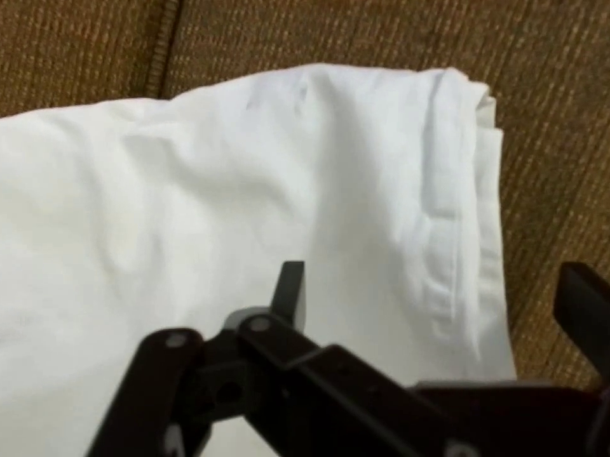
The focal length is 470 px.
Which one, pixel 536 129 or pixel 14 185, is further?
pixel 14 185

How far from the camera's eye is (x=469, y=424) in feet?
0.247

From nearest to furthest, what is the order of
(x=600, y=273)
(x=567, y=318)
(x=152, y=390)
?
(x=152, y=390)
(x=567, y=318)
(x=600, y=273)

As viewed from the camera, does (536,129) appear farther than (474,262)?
Yes

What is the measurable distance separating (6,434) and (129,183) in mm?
129

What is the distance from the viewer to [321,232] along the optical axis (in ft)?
0.623

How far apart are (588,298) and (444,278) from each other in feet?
0.144

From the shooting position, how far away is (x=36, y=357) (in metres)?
0.223

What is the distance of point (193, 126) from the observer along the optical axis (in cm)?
20.8

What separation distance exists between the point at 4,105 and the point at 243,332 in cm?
18.8

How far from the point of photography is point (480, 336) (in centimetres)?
15.6

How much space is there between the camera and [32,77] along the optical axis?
0.226 m

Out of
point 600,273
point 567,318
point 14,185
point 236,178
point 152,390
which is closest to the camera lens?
point 152,390

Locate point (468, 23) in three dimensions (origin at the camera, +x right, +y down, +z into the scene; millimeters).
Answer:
(65, -82, 182)

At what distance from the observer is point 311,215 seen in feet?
0.631

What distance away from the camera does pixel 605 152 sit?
168mm

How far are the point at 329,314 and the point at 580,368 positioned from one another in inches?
3.90

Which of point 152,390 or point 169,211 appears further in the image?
point 169,211

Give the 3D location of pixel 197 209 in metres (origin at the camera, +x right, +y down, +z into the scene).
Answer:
(-0.046, -0.008, 0.206)

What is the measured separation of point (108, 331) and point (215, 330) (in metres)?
0.052

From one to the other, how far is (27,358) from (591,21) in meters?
0.278

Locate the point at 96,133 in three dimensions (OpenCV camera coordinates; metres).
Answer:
(-0.092, -0.042, 0.216)

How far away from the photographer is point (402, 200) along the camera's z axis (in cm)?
16.7
